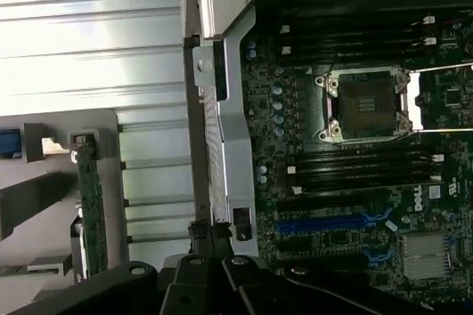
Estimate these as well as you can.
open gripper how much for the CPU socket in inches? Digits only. 3.3
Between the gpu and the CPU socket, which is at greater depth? CPU socket
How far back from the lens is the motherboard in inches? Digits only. 13.9
